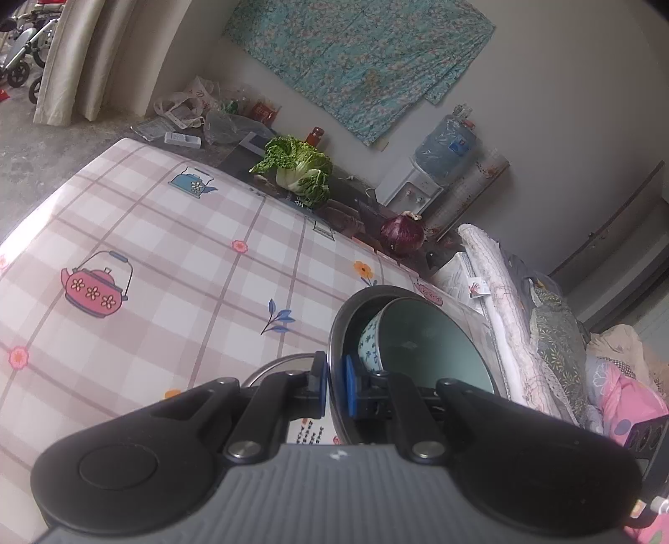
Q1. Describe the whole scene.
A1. A black gripper reaches over a table covered with a pink and white checked cloth, with its jaws at a metal bowl that has a pale green bowl inside it. Vegetables and assorted household items sit beyond the table, near a white wall with a teal patterned cloth hanging on it. Folded fabrics and bedding are piled on the right.

Q2. What's the depth of the red onion at (402, 232) in this frame, in metres? Round it.
A2. 0.7 meters

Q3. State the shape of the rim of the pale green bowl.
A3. Round

Q4. From where this photo was taken, how far away is pixel (215, 153), in metres? Round it.
A4. 1.3 meters

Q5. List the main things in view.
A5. A black gripper, a metal bowl, a pale green bowl, a checked tablecloth, a leafy green vegetable, a red onion, a large water bottle, a hanging teal cloth and piled fabrics are in view.

